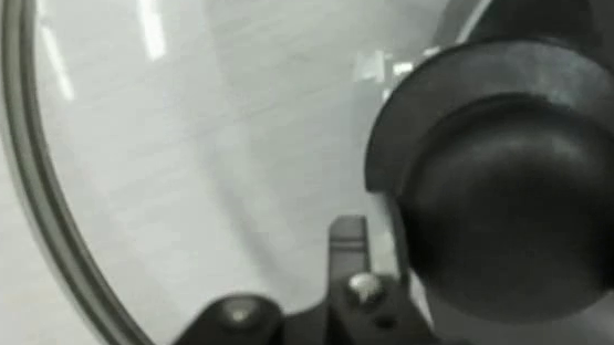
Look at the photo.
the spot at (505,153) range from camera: 15 cm.
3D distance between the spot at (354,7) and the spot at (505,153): 18 cm.
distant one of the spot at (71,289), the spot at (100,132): The spot at (100,132).
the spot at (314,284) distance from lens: 38 cm.
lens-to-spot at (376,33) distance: 32 cm.
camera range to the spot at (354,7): 32 cm.
